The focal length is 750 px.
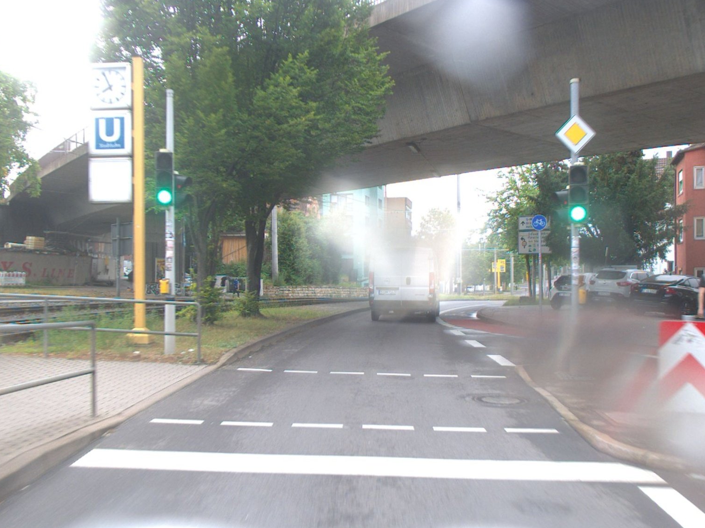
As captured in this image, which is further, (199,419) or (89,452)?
(199,419)

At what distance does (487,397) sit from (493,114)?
58.1 feet

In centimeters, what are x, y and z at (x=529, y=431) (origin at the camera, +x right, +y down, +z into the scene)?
(170, 153, 724)

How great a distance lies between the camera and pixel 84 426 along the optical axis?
6882mm

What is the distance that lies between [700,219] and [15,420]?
142 ft

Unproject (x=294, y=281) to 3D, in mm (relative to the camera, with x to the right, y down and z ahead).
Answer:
(-5722, 1645, 73957)

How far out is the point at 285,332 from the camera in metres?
16.7

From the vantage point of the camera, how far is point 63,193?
231 ft

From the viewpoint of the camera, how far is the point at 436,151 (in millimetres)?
31483

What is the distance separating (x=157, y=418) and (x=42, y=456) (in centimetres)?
209

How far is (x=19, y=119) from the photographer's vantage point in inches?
1594

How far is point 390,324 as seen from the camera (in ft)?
70.0

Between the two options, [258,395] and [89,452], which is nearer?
[89,452]

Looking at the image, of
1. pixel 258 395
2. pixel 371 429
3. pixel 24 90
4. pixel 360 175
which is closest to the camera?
pixel 371 429

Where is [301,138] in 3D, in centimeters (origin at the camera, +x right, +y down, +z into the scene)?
(-113, -265, 1658)

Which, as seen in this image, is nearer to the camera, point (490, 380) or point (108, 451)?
point (108, 451)

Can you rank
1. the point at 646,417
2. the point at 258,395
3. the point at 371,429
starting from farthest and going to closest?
the point at 258,395 → the point at 646,417 → the point at 371,429

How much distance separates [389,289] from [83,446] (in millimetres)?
16392

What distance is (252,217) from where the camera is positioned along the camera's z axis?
60.0 feet

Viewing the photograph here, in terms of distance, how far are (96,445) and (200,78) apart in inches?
331

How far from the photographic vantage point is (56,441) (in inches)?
240

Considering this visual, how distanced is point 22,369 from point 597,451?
7622 mm

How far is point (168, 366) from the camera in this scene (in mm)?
11119
